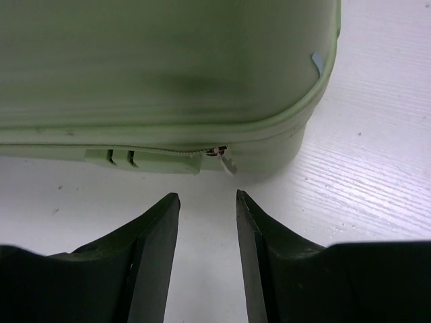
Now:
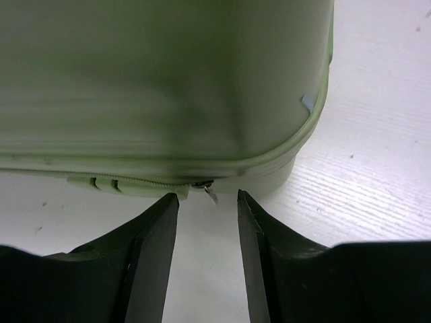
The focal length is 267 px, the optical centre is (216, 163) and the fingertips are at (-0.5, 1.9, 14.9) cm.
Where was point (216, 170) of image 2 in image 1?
[227, 136]
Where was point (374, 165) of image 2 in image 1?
[381, 141]
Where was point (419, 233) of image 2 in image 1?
[427, 206]
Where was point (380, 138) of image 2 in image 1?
[388, 116]
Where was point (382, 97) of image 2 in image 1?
[389, 75]
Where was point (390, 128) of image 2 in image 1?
[398, 105]
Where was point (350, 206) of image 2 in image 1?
[358, 182]
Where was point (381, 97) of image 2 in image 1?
[389, 75]
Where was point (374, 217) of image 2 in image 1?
[382, 192]
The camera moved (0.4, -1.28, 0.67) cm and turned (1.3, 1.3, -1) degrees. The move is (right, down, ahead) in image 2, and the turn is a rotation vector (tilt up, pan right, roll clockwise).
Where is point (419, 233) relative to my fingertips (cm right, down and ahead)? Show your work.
In image 1: (427, 206)
Lens distortion: small
With the camera's turn undone = (427, 206) rotated by (-1.3, -1.3, 1) degrees = (417, 215)
Parallax in y = 215 - 233 = -18 px
Pixels from centre = 215 - 163 = 52 px
Depth = (focal length · move down - pixels from centre · move ahead) / parallax = (267 · (-1.28) - 52 · 0.67) / (-18) = (-341.76 - 34.84) / (-18) = -376.6 / (-18) = 20.9 cm
Right of the camera ≈ 16.1 cm
Down from the camera ≈ 5.5 cm
Offset = (right, down, depth) - fingertips = (16.1, 5.5, 20.9) - (-0.5, 1.9, 14.9) = (16.6, 3.6, 6.0) cm
Is that point where the fingertips would close? no
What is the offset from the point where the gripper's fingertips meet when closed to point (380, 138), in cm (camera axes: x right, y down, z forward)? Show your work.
In image 1: (388, 116)
Lens distortion: small, but the point shifts too little to triangulate reliably
Depth ≈ 23.9 cm
Right of the camera ≈ 14.9 cm
Down from the camera ≈ -2.2 cm
Offset = (right, down, depth) - fingertips = (14.9, -2.2, 23.9) - (-0.5, 1.9, 14.9) = (15.4, -4.1, 9.0) cm
Is that point where the fingertips would close? no
